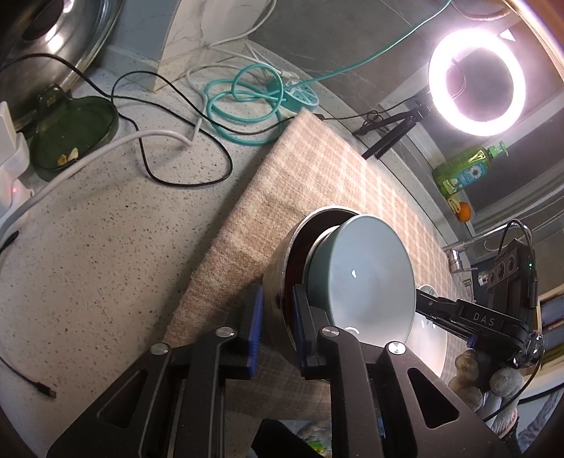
> Looking at this photo, is the pale teal bowl @ (366,274) or the tap @ (458,256) farther from where the picture was taken?
That would be the tap.
> From the camera, how far is the checked cloth @ (317,169)?
Maybe 11.6 inches.
> How much is the distance from the pale teal bowl @ (366,274) to the checked cloth @ (317,169)?
approx 7.4 inches
> Tell me the distance between the speckled counter @ (105,264) and the tap @ (458,256).
Just about 30.0 inches.
> Estimate depth: the speckled counter @ (105,264).
The speckled counter @ (105,264) sits about 5.9 inches away.
